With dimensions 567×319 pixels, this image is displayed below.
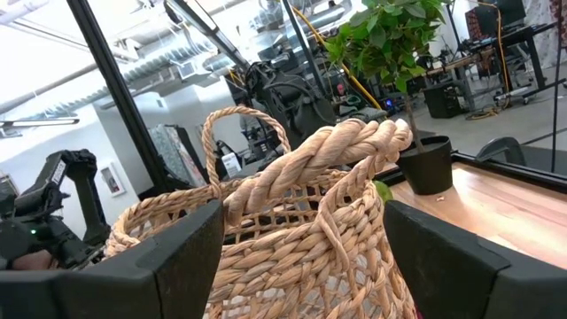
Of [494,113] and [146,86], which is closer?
[494,113]

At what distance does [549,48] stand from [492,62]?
61.4cm

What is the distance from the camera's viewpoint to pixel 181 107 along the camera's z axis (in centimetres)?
472.4

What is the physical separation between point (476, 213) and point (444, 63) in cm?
502.0

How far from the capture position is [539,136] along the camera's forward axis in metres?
2.77

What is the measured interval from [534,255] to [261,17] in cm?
510.0

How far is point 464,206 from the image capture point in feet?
1.66

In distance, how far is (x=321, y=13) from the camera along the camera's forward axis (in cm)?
472.4

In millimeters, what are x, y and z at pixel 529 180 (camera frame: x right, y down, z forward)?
(433, 34, 498)

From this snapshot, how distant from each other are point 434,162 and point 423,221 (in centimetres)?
56.4

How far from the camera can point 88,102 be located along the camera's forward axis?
4.46 meters

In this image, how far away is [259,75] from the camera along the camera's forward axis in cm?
74.4

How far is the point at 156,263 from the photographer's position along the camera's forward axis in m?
0.06

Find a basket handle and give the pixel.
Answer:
(355, 145)

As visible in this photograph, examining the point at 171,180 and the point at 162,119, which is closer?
the point at 171,180

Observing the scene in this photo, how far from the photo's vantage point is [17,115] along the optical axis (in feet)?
13.60

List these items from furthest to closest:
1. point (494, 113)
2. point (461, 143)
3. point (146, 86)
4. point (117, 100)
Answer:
1. point (146, 86)
2. point (494, 113)
3. point (461, 143)
4. point (117, 100)

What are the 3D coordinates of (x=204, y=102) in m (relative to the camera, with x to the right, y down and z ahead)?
(-1.308, -0.982, 4.843)
